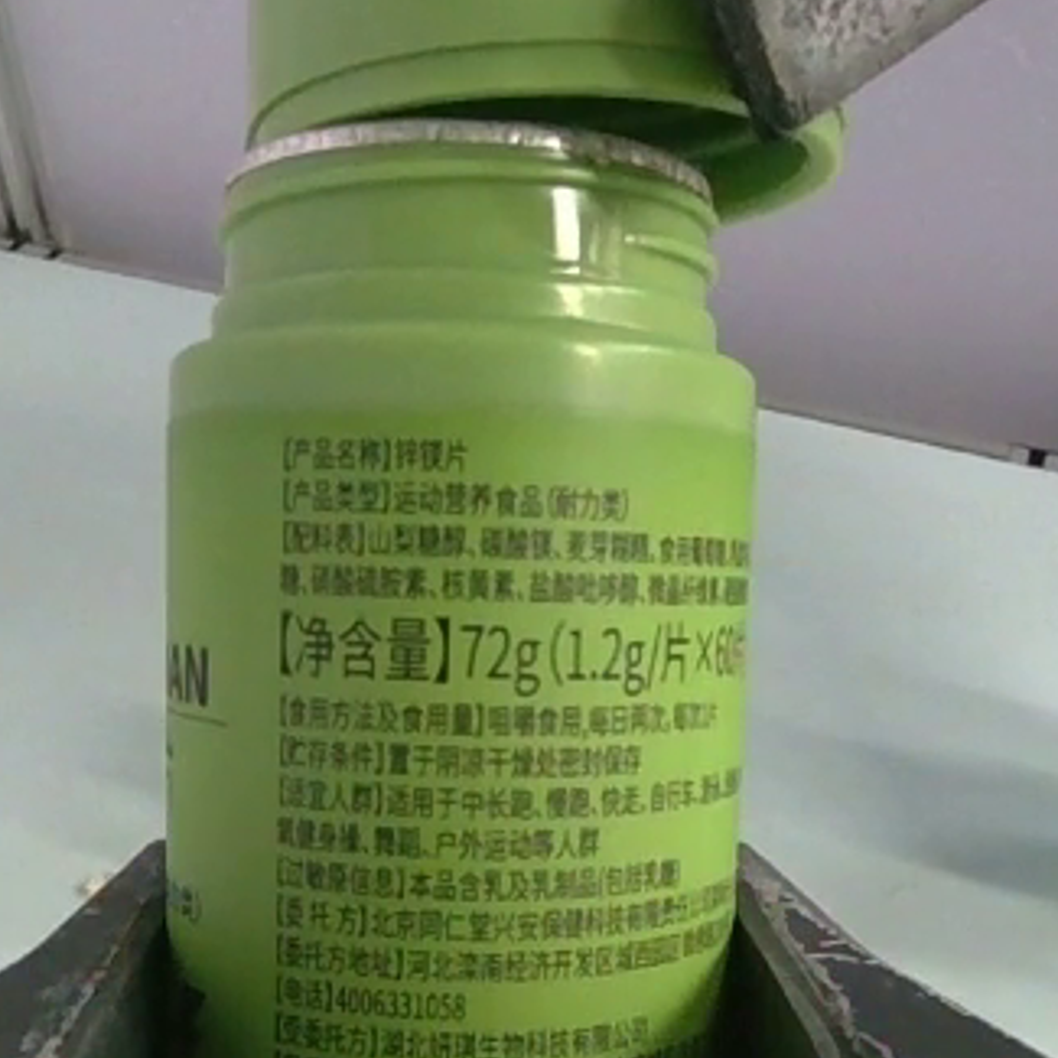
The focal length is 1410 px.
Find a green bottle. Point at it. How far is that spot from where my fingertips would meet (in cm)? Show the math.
Where the fingertips would meet: at (467, 878), depth ≈ 14.9 cm
Green bottle: at (457, 450), depth ≈ 9.7 cm
Forward = object depth − fingertip depth = 9.7 − 14.9 = -5.2 cm
Right of the fingertips ≈ 0.0 cm
Down from the fingertips ≈ -3.6 cm
Total distance = √(forward² + right² + down²) = √((-5.2)² + 0.0² + (-3.6)²) = 6.3 cm
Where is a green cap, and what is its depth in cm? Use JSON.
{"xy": [428, 14], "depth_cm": 9.5}
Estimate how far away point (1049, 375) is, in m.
0.74
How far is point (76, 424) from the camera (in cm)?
72.5
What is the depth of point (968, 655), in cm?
59.2
